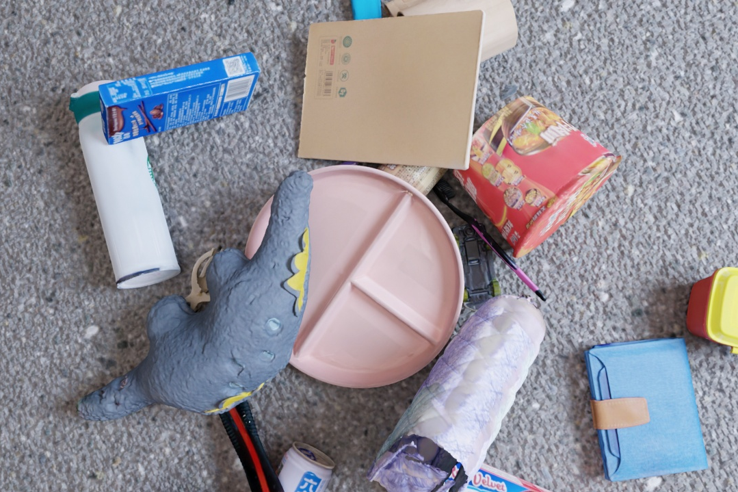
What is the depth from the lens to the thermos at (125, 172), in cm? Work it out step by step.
Edges: (97, 81), (150, 285)
Actual size parallel to the image plane ≈ 22.9 cm
Apparent size = √((150 − 97)² + (285 − 81)²) = 211 px
Focal length ≈ 630 px
Depth = focal length × actual size ÷ apparent size = 630 × 22.9 ÷ 211 = 68.4 cm
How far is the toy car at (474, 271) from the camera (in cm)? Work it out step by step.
Edges: (466, 224), (479, 306)
Actual size parallel to the image plane ≈ 8.8 cm
Apparent size = √((479 − 466)² + (306 − 224)²) = 83 px
Depth = focal length × actual size ÷ apparent size = 630 × 8.8 ÷ 83 = 66.8 cm
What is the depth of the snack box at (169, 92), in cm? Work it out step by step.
Edges: (100, 111), (260, 71)
Actual size parallel to the image plane ≈ 17.0 cm
Apparent size = √((260 − 100)² + (111 − 71)²) = 165 px
Depth = focal length × actual size ÷ apparent size = 630 × 17.0 ÷ 165 = 64.9 cm
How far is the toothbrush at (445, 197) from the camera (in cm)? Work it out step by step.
Edges: (439, 180), (543, 301)
Actual size parallel to the image plane ≈ 16.0 cm
Apparent size = √((543 − 439)² + (301 − 180)²) = 160 px
Depth = focal length × actual size ÷ apparent size = 630 × 16.0 ÷ 160 = 63.0 cm
